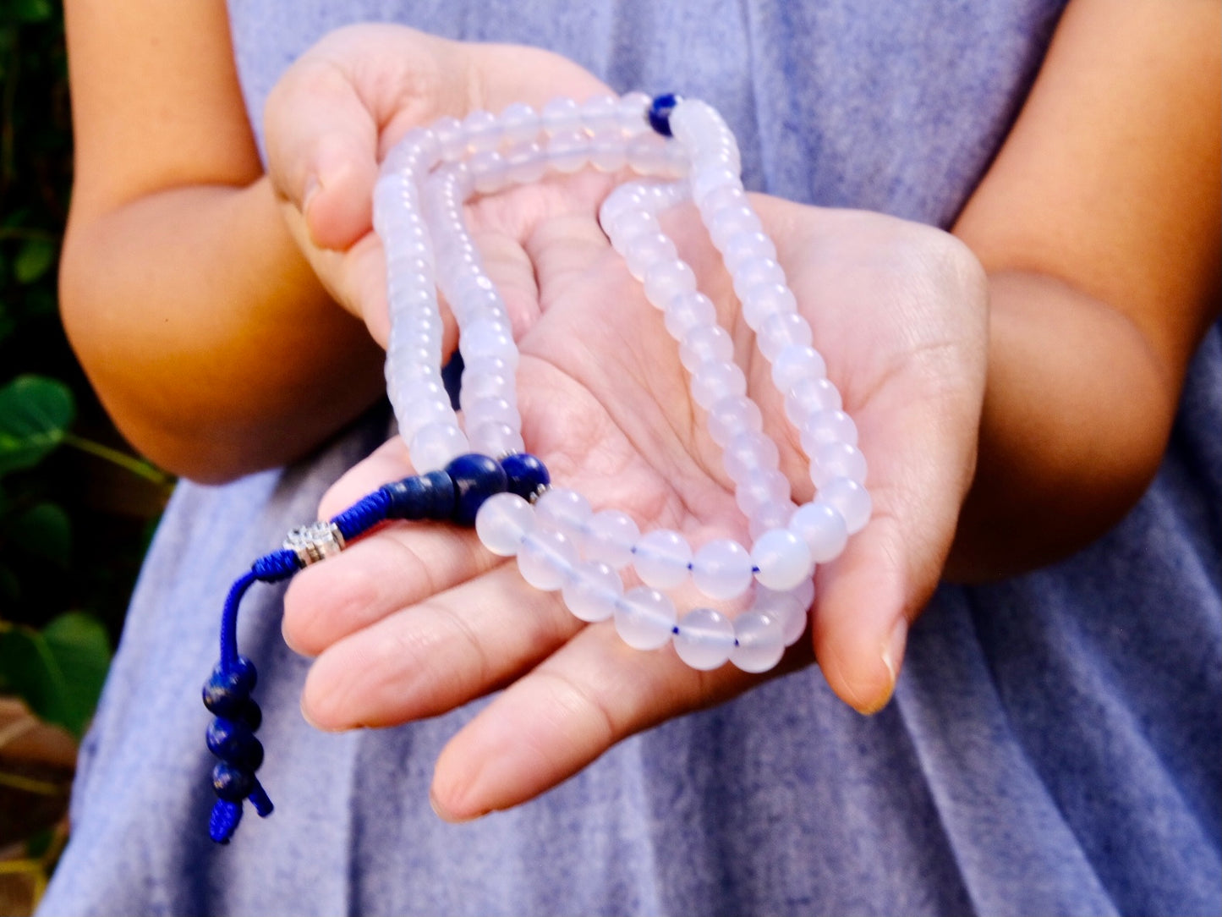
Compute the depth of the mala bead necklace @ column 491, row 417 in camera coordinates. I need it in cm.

30.8 cm.

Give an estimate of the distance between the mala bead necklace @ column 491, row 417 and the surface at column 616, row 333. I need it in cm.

5.6 cm.

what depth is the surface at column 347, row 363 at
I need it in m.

0.440 m.

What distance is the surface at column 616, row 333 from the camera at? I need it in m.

0.347 m.

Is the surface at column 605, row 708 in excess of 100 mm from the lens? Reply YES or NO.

YES.

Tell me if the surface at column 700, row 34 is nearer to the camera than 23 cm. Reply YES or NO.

NO.

